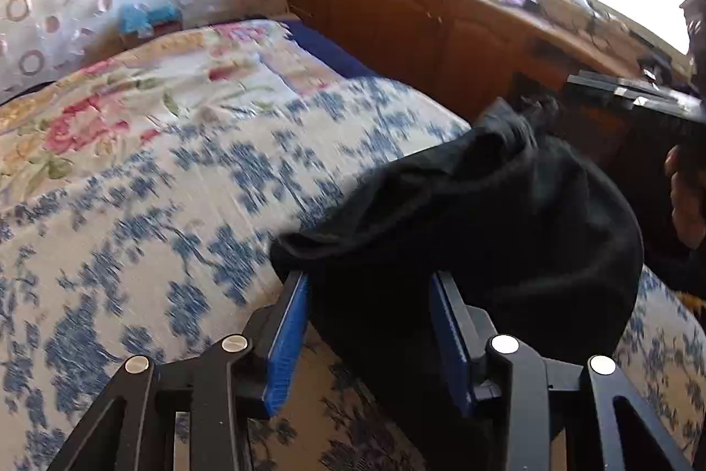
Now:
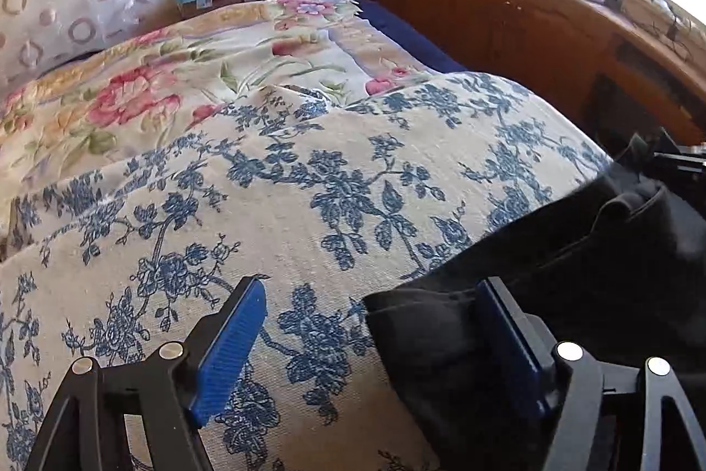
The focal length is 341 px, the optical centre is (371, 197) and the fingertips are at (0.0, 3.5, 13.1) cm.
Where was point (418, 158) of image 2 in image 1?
[308, 144]
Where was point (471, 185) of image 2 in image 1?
[346, 158]
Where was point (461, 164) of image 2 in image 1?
[341, 145]
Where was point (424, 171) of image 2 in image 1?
[311, 151]
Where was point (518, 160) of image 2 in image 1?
[387, 138]
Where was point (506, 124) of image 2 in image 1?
[382, 114]
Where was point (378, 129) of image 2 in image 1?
[279, 126]
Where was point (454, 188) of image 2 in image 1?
[333, 161]
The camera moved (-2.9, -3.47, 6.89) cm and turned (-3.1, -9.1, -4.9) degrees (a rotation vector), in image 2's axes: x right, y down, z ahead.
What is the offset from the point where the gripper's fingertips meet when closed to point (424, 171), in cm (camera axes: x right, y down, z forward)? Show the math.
In image 1: (311, 151)
Lens distortion: small
With the camera's turn undone = (311, 151) rotated by (3.1, 9.1, 4.9) degrees = (370, 130)
Disparity in x = 370 - 424 = -54 px
Pixels from centre = 370 - 371 = -1 px
Depth = (focal length * move right - pixels from centre * move ahead) / disparity = (341 * (-2.9) - (-1) * 6.89) / (-54) = (-988.9 - (-6.89)) / (-54) = -982.01 / (-54) = 18.2 cm
Right of the camera = (x - centre x) * depth / focal length = (424 - 371) * 18.2 / 341 = 2.8 cm
Down from the camera = (y - centre y) * depth / focal length = (171 - 197) * 18.2 / 341 = -1.4 cm
From the fingertips = (right, down, depth) - fingertips = (2.8, -1.4, 18.2) - (0.0, 3.5, 13.1) = (2.8, -4.9, 5.1) cm
Between the fingers? no
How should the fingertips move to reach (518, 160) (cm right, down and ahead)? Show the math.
In image 1: (387, 138)
Lens distortion: too large to triangulate
Depth by eye: about 19.2 cm
Right of the camera: about 8.9 cm
Down from the camera: about -2.2 cm
From the fingertips = (right, down, depth) - fingertips = (8.9, -2.2, 19.2) - (0.0, 3.5, 13.1) = (8.9, -5.7, 6.1) cm
Between the fingers? no
